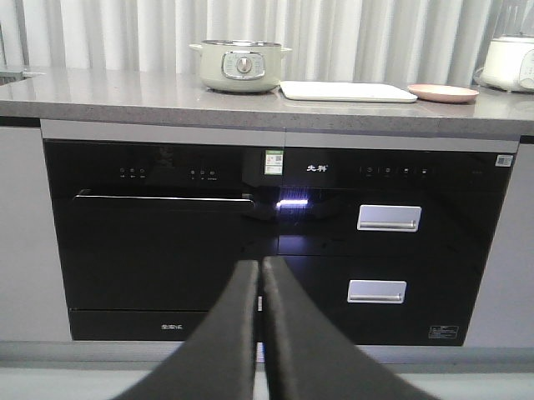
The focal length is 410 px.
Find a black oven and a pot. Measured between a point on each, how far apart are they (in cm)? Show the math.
Black oven: pixel (382, 232), depth ≈ 112.0 cm
Pot: pixel (234, 66), depth ≈ 111.4 cm
Difference across the image ≈ 59.9 cm
Depth difference = 112.0 - 111.4 = 0.6 cm
Total distance = sqrt(difference across the image^2 + depth difference^2) = sqrt(59.9^2 + 0.6^2) = 59.9 cm
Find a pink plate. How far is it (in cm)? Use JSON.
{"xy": [462, 95], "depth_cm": 113.8}
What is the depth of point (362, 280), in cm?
117.8
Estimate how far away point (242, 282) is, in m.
0.101
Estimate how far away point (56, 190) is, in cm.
103.5
